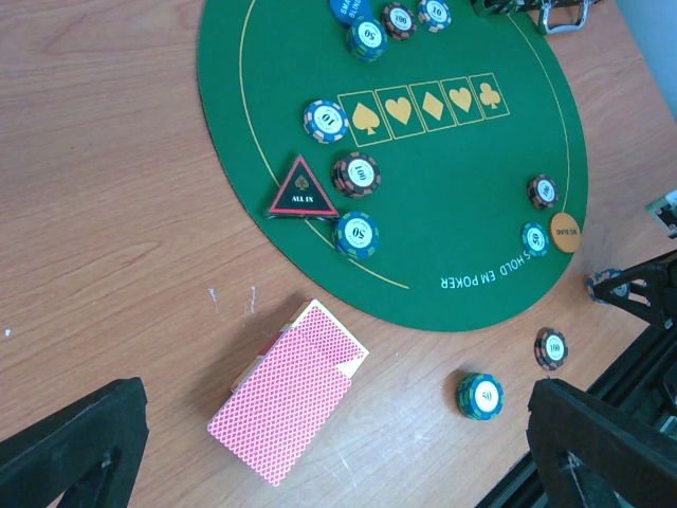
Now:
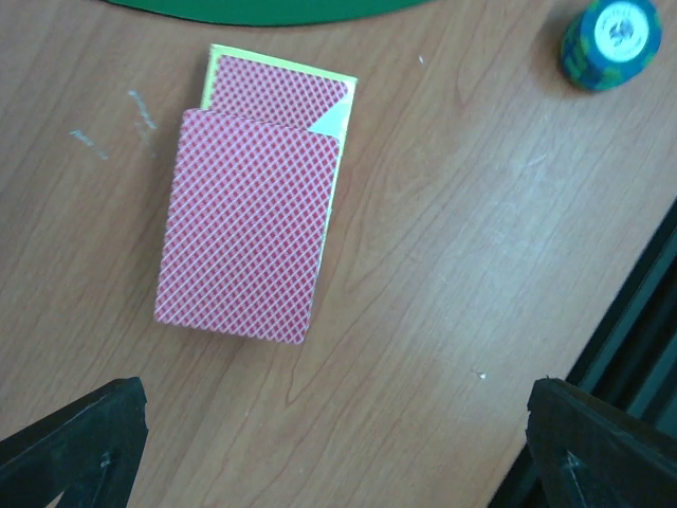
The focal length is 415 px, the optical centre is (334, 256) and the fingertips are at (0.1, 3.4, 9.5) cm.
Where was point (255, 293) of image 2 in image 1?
[269, 443]
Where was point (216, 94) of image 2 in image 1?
[302, 322]
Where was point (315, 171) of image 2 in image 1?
[332, 391]
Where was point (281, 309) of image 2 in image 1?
[277, 460]
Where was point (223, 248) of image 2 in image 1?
[268, 408]
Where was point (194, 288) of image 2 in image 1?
[239, 422]
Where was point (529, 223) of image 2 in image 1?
[411, 473]
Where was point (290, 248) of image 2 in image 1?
[301, 426]
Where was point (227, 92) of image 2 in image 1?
[308, 324]
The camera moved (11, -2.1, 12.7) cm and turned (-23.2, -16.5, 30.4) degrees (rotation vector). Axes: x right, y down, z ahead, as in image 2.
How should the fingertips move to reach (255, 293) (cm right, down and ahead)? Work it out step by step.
In image 1: (269, 443)
Lens distortion: small
With the camera's turn undone = (269, 443) rotated by (23.2, 16.5, -30.4) degrees = (440, 248)
Shift in x = 440 - 255 = 185 px
Pixels from centre = 440 - 334 = 106 px
Depth = (focal length * move right - pixels from centre * move ahead) / shift = (415 * 11 - 106 * 12.7) / 185 = (4565 - 1346.2) / 185 = 3218.8 / 185 = 17.4 cm
Right of the camera = (x - centre x) * depth / focal length = (255 - 334) * 17.4 / 415 = -3.3 cm
Down from the camera = (y - centre y) * depth / focal length = (293 - 256) * 17.4 / 415 = 1.6 cm
Offset = (right, down, depth) - fingertips = (-3.3, 1.6, 17.4) - (0.1, 3.4, 9.5) = (-3.4, -1.8, 7.9) cm
Would the fingertips close on that exact spot? no
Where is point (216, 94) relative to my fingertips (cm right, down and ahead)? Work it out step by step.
In image 1: (302, 322)
Lens distortion: small
With the camera's turn undone = (302, 322) rotated by (23.2, 16.5, -30.4) degrees = (413, 132)
Shift in x = 413 - 216 = 197 px
Pixels from centre = 413 - 334 = 79 px
Depth = (focal length * move right - pixels from centre * move ahead) / shift = (415 * 11 - 79 * 12.7) / 197 = (4565 - 1003.3) / 197 = 3561.7 / 197 = 18.1 cm
Right of the camera = (x - centre x) * depth / focal length = (216 - 334) * 18.1 / 415 = -5.1 cm
Down from the camera = (y - centre y) * depth / focal length = (94 - 256) * 18.1 / 415 = -7.1 cm
Offset = (right, down, depth) - fingertips = (-5.1, -7.1, 18.1) - (0.1, 3.4, 9.5) = (-5.2, -10.5, 8.6) cm
Would the fingertips close on that exact spot? no
